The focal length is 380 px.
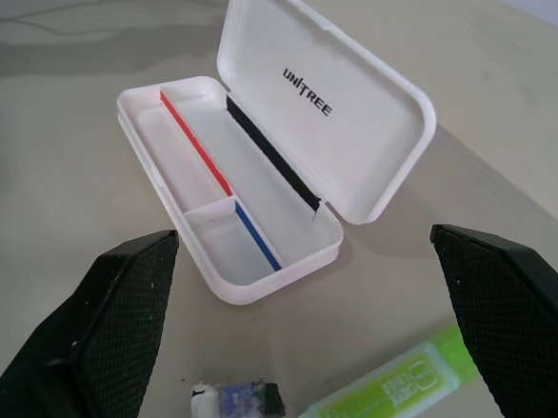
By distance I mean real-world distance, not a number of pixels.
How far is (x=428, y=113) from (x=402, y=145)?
2.2 cm

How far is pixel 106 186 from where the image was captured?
23.9 centimetres

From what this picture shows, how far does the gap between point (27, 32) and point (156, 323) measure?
393 millimetres

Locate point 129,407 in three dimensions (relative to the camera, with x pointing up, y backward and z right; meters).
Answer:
(-0.037, -0.069, -0.028)

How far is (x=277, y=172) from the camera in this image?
26.1 centimetres

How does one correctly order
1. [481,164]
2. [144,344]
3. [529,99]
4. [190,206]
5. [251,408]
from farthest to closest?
[529,99] > [481,164] > [190,206] > [251,408] > [144,344]

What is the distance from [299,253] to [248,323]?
0.052 metres

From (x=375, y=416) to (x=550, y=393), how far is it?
0.372ft

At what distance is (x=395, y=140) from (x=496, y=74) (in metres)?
0.321

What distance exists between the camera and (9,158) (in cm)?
24.6

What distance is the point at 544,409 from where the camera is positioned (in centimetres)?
6.2

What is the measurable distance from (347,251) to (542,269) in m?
0.161

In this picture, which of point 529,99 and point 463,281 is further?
point 529,99

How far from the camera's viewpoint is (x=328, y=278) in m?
0.216

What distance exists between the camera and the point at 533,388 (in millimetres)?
65

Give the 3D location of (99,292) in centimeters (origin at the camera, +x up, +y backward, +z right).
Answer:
(-1.5, -6.6, -3.2)

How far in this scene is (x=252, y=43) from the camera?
263 mm

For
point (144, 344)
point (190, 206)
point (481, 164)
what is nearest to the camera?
point (144, 344)

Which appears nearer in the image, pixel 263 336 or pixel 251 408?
pixel 251 408

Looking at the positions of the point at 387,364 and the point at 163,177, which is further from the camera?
the point at 163,177

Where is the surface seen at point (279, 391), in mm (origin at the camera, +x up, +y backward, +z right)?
(-85, -173, 0)

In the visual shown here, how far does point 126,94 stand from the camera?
0.267 meters

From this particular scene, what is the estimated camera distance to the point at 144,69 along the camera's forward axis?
0.334 m
